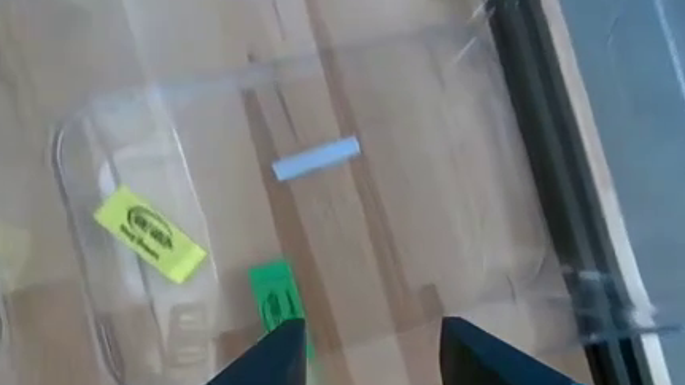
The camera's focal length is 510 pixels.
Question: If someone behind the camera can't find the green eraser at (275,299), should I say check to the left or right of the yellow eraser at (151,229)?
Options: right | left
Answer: right

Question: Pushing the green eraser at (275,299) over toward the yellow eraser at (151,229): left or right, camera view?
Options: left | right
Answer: left

